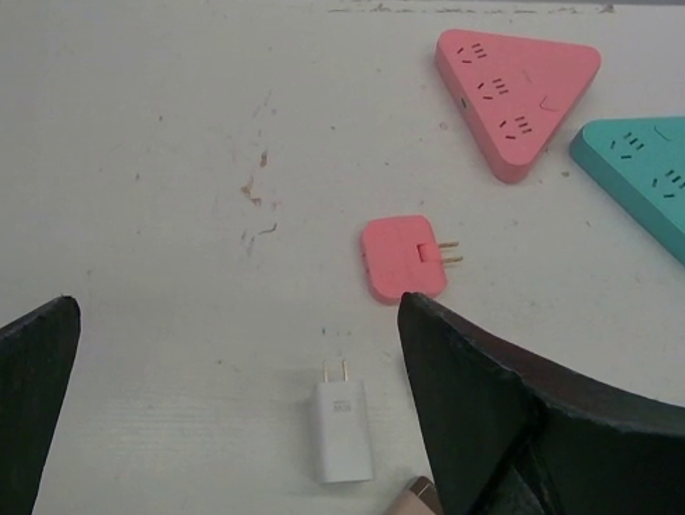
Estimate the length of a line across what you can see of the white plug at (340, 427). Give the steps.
True size ~ 5.4 cm
Endpoints: (336, 381), (346, 480)
Size in pixels = sqrt((346 - 336)**2 + (480 - 381)**2) = 100 px
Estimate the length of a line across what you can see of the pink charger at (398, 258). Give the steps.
True size ~ 6.0 cm
Endpoints: (365, 264), (442, 251)
Size in pixels = sqrt((442 - 365)**2 + (264 - 251)**2) = 78 px
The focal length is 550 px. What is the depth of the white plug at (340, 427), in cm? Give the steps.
Distance = focal length * true size / size in pixels = 550 * 5.4 / 100 = 29.7 cm
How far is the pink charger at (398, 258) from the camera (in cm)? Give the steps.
Distance = focal length * true size / size in pixels = 550 * 6.0 / 78 = 42.3 cm
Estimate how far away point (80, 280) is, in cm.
41.5
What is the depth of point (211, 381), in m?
0.379
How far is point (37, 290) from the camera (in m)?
0.411
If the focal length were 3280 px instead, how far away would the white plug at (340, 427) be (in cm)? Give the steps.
Distance = focal length * true size / size in pixels = 3280 * 5.4 / 100 = 177.1 cm
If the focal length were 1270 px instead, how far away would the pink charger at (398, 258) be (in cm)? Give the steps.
Distance = focal length * true size / size in pixels = 1270 * 6.0 / 78 = 97.7 cm
